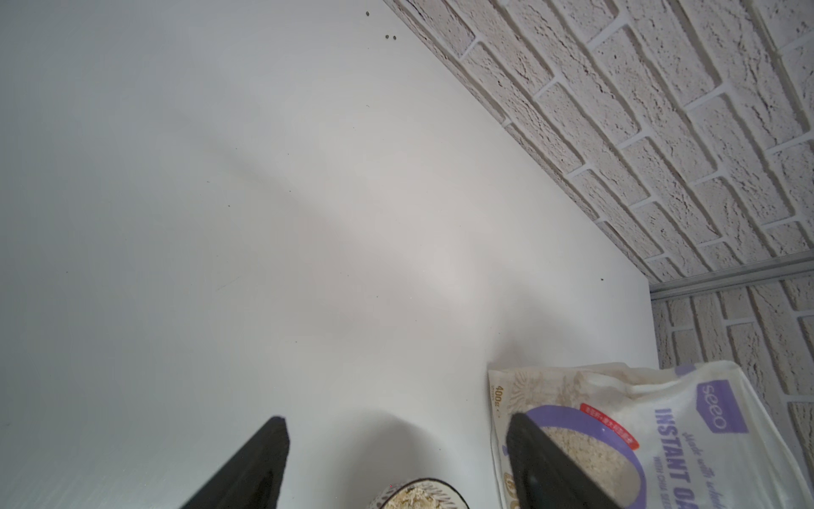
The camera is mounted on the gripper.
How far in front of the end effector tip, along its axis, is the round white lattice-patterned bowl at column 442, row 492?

5.9cm

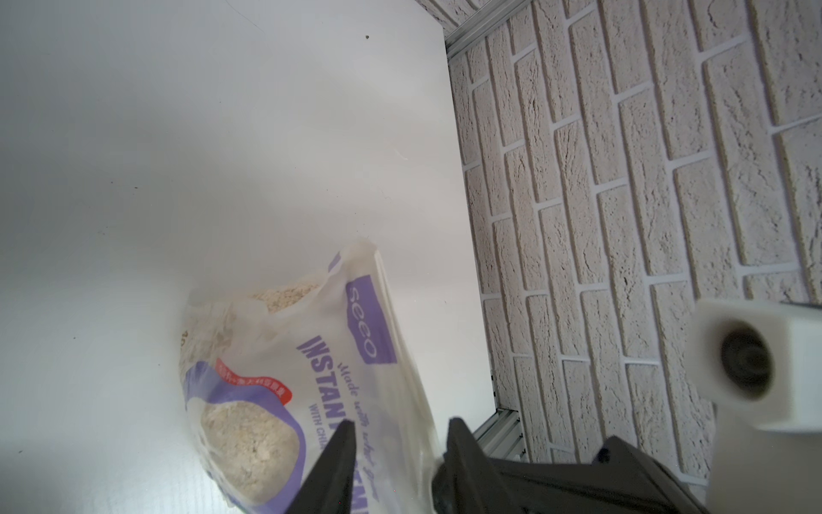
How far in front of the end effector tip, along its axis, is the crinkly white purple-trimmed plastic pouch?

3.1cm

